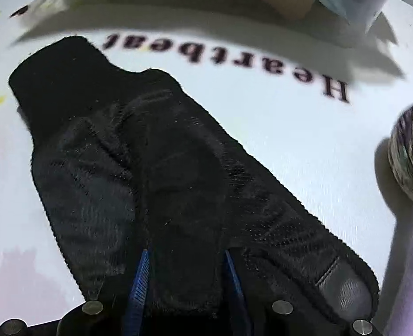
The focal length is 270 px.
depth reading for the spot at pixel (x=371, y=250) - 145 millimeters
range to the white table at (x=273, y=132) - 180 millimeters
distance from camera to the spot at pixel (x=298, y=54) - 221 millimeters
